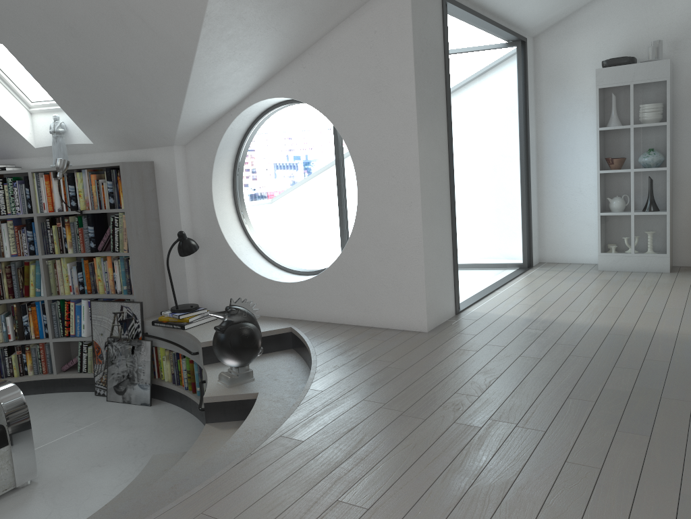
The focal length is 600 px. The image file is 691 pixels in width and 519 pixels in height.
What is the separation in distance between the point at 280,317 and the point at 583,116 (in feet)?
12.7

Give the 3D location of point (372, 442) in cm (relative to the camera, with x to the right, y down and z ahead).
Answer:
(12, 87, 259)

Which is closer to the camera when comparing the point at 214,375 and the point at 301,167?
the point at 214,375

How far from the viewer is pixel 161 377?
203 inches

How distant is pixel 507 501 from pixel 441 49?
327 centimetres

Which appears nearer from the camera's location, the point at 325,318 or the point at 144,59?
the point at 144,59

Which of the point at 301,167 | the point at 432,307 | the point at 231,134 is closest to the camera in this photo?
the point at 432,307

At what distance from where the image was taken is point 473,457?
240 centimetres

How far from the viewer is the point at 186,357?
4.82 metres

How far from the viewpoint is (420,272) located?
420 centimetres

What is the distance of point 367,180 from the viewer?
4.33 metres

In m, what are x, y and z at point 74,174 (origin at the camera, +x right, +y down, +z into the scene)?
(-2.41, -0.59, 5.31)

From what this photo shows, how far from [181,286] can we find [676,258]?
485cm

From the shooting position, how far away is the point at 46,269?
545cm

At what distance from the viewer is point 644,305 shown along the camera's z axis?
15.0ft

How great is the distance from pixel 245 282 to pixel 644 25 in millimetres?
4592

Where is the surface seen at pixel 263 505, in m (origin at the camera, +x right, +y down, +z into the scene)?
(-0.29, 0.95, 2.15)

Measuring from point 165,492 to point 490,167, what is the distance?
26531 mm

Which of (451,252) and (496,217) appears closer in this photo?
(451,252)

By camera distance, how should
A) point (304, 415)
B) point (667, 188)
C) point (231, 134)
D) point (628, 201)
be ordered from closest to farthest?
point (304, 415), point (231, 134), point (667, 188), point (628, 201)

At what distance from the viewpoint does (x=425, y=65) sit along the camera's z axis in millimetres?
4163

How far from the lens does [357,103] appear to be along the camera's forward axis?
4.29 m

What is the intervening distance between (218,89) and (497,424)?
3108mm
